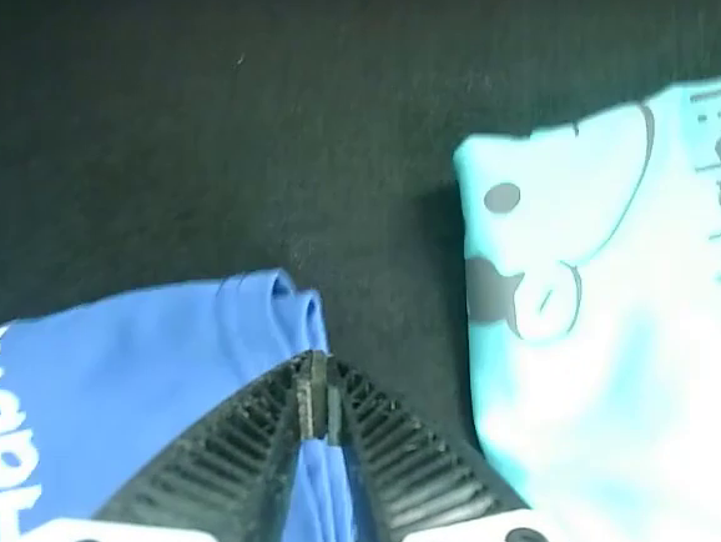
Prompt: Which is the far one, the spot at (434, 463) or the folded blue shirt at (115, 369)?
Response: The folded blue shirt at (115, 369)

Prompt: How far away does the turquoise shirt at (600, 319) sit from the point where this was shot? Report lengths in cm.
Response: 16.3 cm

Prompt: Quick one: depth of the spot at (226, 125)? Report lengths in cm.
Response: 18.7 cm

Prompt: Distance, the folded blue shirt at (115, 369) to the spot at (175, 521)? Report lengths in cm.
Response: 11.3 cm

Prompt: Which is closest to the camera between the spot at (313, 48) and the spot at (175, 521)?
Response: The spot at (175, 521)

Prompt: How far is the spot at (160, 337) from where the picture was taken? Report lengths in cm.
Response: 17.9 cm

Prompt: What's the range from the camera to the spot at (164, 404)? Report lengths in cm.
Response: 17.6 cm

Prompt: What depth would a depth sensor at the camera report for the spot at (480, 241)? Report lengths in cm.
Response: 16.4 cm

